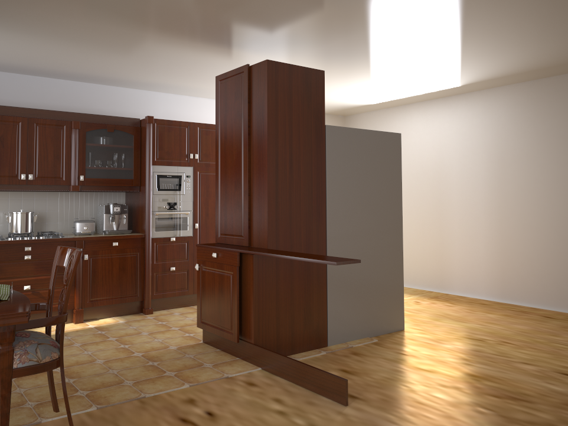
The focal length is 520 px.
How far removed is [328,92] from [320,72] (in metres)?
2.11

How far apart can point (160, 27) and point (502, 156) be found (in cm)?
406

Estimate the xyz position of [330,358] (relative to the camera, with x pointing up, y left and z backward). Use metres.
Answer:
(-1.06, -0.34, -3.90)

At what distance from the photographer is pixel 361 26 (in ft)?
12.5

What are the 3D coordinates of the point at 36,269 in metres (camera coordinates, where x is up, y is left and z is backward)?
(-0.51, 2.26, -4.84)

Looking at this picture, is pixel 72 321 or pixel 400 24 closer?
pixel 400 24

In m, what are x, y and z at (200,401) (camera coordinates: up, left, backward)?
(-1.08, 0.48, -3.10)

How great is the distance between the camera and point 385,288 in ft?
15.0

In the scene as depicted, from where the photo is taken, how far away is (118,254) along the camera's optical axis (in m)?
5.30

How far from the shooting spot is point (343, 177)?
4259mm

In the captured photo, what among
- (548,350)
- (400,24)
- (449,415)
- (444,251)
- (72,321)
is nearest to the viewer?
(449,415)

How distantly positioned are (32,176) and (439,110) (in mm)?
4739

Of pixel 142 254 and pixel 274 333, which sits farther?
pixel 142 254

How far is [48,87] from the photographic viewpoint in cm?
539

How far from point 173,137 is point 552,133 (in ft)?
13.2

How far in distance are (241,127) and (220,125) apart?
0.34 meters

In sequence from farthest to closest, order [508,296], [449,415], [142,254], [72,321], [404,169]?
[404,169] > [508,296] > [142,254] > [72,321] > [449,415]

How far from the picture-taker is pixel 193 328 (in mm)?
4822

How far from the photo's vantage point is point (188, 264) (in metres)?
5.76

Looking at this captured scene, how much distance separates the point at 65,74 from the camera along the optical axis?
5256 mm

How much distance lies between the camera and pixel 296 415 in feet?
9.49

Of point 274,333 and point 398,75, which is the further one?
point 398,75

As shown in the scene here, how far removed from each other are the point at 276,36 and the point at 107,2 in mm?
1308
